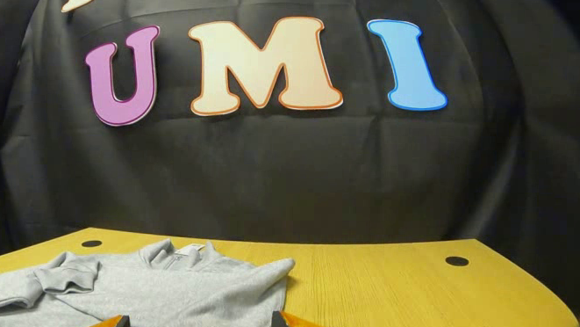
A string stretched from the black cloth wall at column 254, row 176 to the spot at column 287, row 158 would measure 9.0 cm.
A string stretched from the wooden tabletop at column 411, row 309 to the garment at column 168, row 309 would measure 31.9 cm.
A string stretched from the spot at column 348, row 185 to the spot at column 150, row 208 would measure 50.8 cm.
A string stretched from the spot at column 107, row 203 to the spot at column 275, row 185 would measure 48.7 cm.
A string stretched from the spot at column 279, row 184 to the spot at column 251, row 139 would measure 13.3 cm.
The photo places the garment at column 168, row 309 at a depth of 25.4 cm.
Relative to the camera, the wooden tabletop at column 411, row 309 sits at a depth of 30.8 cm.
